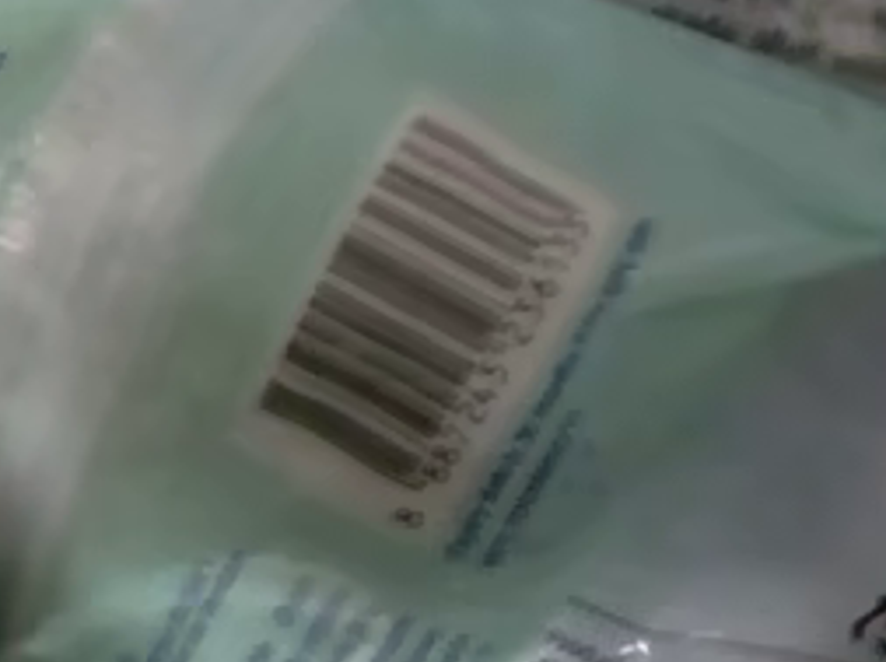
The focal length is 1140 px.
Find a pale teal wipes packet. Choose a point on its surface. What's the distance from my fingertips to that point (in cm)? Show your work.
Where the fingertips would meet: pixel (424, 631), depth ≈ 9.5 cm
Pale teal wipes packet: pixel (421, 215), depth ≈ 8.3 cm
Forward = object depth − fingertip depth = 8.3 − 9.5 = -1.2 cm
Right of the fingertips ≈ 0.0 cm
Down from the fingertips ≈ -3.5 cm
Straight-line distance = √(forward² + right² + down²) = √((-1.2)² + 0.0² + (-3.5)²) = 3.7 cm
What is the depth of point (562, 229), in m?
0.083
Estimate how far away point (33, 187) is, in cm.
8.7
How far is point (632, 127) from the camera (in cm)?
8.3
